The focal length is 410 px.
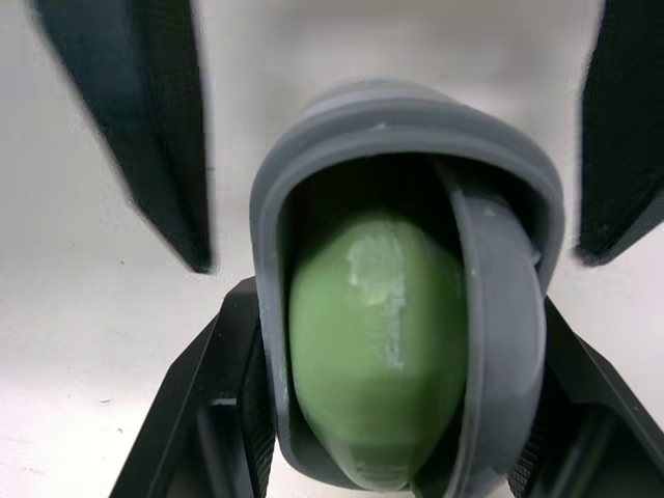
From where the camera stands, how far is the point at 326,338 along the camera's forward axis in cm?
5.6

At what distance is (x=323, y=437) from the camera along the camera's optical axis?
0.06m

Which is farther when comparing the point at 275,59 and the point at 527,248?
the point at 275,59

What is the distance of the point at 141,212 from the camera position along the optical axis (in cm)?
6.5

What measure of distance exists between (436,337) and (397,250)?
0.042ft

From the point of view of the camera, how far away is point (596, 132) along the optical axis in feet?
0.23

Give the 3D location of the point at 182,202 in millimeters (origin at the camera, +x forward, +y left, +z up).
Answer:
(62, 24, 7)

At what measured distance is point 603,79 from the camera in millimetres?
69

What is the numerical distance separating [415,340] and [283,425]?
0.03 m

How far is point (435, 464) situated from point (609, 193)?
2.16 inches

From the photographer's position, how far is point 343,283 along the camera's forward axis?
0.06m

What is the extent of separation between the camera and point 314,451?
0.07 m

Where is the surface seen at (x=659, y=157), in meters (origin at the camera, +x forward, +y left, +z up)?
(0.063, -0.052, 0.015)

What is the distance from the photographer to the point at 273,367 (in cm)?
6.3

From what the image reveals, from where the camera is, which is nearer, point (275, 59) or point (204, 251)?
point (204, 251)

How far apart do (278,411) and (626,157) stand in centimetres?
7.3

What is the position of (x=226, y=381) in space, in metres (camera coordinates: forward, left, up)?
(0.057, 0.016, -0.019)

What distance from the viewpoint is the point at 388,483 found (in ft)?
0.20

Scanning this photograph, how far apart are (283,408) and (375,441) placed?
16 mm
